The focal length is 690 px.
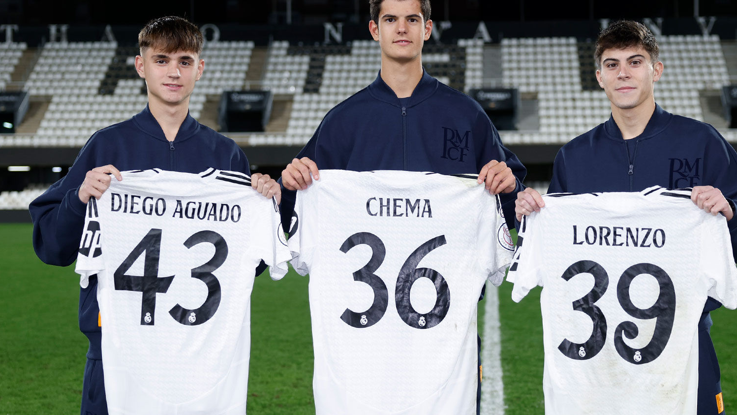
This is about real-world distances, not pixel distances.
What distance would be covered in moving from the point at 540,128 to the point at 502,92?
1.88 meters

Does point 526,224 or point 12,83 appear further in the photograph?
point 12,83

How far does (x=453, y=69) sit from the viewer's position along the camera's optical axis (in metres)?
26.4

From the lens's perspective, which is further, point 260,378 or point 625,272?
point 260,378

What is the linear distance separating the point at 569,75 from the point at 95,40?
19210mm

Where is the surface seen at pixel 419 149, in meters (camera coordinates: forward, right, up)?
(2.52, 0.19, 0.21)

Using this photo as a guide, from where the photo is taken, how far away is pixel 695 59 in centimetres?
2628

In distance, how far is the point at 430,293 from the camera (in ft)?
7.99

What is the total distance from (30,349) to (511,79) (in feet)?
75.6

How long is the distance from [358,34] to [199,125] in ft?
86.7

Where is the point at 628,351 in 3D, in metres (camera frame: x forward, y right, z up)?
(2.30, 0.88, -0.49)

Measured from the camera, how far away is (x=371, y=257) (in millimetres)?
2472

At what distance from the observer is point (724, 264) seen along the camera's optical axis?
88.7 inches

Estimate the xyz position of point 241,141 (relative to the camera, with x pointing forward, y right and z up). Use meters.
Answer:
(23.06, -4.19, 2.18)

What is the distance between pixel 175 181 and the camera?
2422 millimetres

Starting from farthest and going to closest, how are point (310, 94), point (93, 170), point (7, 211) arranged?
point (310, 94) > point (7, 211) > point (93, 170)

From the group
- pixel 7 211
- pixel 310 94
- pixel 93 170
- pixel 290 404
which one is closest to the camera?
pixel 93 170

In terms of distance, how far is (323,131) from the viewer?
2562 millimetres

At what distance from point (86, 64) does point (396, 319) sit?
28.8 meters

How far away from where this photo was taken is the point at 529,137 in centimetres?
2267

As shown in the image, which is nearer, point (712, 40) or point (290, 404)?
point (290, 404)

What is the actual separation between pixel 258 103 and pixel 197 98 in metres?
2.90

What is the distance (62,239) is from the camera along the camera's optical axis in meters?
2.40
